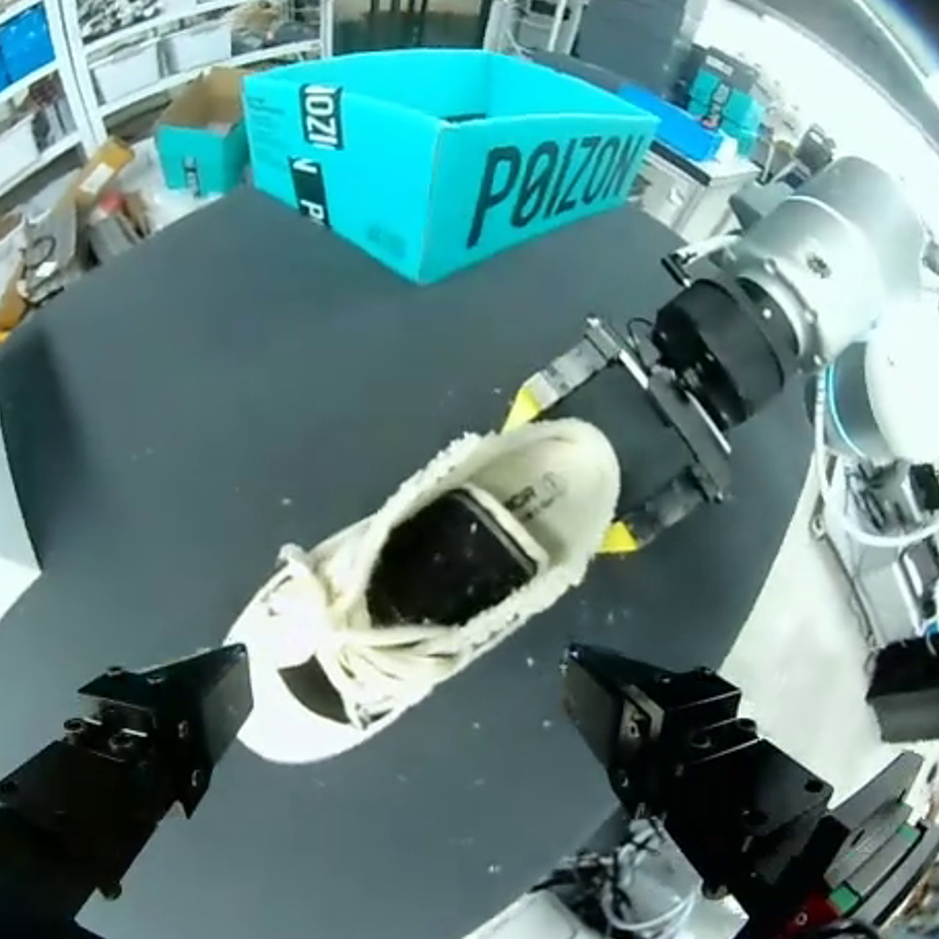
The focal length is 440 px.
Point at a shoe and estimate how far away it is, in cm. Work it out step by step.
Position in the image: (378, 613)
Edges: (375, 513), (469, 663)
Size in the image = √((469 - 375)² + (663 - 513)²) = 177 px
Actual size ≈ 7.0 cm
Distance = focal length × actual size / size in the image = 440 × 7.0 / 177 = 17.4 cm
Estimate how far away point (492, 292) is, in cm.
34.8
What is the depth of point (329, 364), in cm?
30.7
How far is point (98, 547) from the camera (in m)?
0.24
